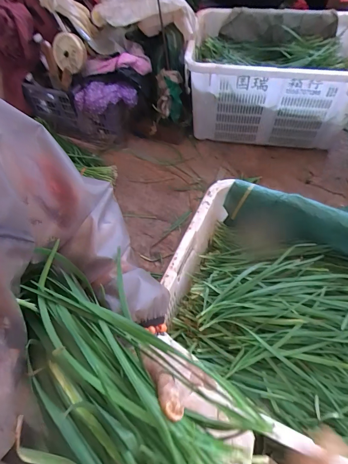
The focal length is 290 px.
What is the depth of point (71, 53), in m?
1.029
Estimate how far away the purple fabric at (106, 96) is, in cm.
111.5
